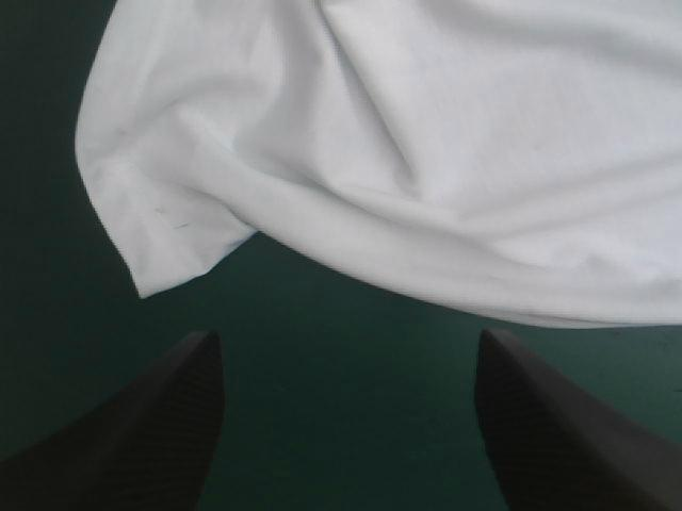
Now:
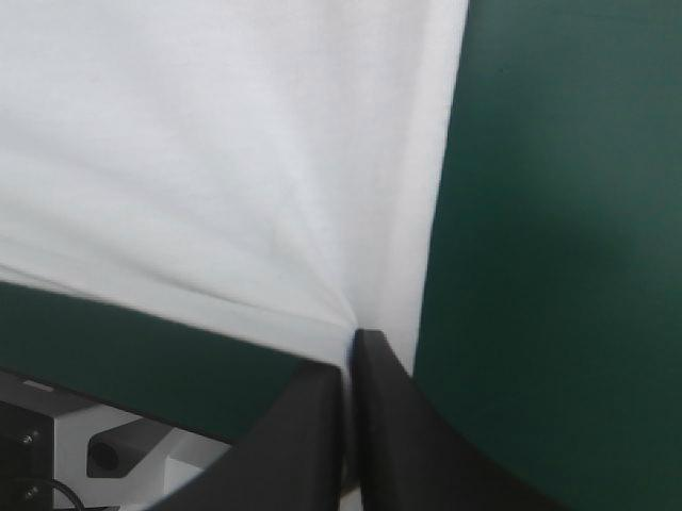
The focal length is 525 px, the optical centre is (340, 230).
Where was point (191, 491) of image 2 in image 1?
on the gripper
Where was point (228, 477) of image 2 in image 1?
on the gripper
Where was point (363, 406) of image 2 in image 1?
on the gripper
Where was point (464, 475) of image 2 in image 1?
on the gripper
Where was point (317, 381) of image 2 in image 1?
on the gripper
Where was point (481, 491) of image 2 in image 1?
on the gripper
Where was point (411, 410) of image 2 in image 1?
on the gripper
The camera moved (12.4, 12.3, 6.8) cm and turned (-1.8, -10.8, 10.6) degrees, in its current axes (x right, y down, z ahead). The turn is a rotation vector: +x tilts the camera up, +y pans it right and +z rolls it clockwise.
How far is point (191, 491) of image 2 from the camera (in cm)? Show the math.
In image 1: it moves with the camera, so can't triangulate
Depth by eye ≈ 6.3 cm
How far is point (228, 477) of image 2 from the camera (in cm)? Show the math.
In image 1: it moves with the camera, so can't triangulate
Depth by eye ≈ 6.6 cm
